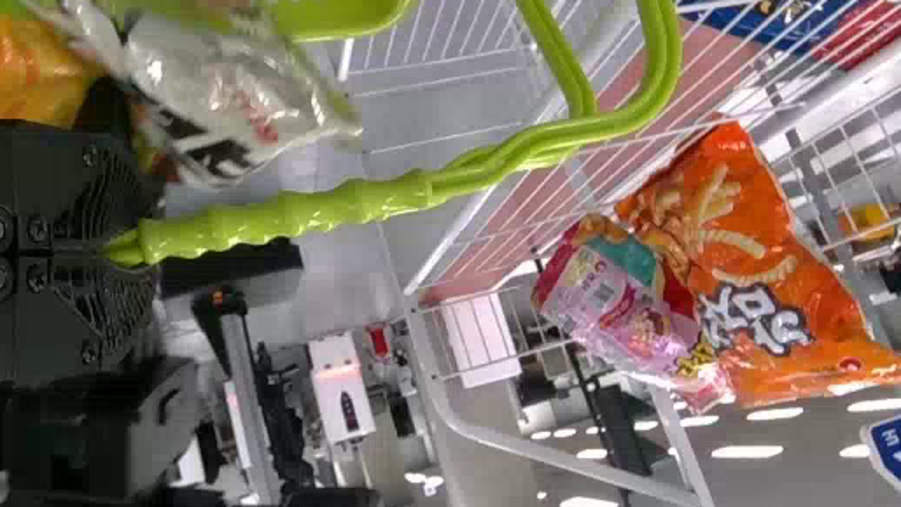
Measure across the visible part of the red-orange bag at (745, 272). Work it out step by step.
Real span ≈ 20.7 cm
Edge pixels: (667, 168), (836, 392)
Apparent span = √((836 − 667)² + (392 − 168)²) = 281 px
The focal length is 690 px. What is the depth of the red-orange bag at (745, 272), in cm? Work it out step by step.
Distance from the camera = focal length × real span ÷ apparent span = 690 × 20.7 ÷ 281 = 50.8 cm
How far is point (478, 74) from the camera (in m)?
0.896
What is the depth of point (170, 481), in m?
0.333
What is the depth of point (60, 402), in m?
0.271
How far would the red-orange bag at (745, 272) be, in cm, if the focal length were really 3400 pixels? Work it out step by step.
Distance from the camera = focal length × real span ÷ apparent span = 3400 × 20.7 ÷ 281 = 250.5 cm
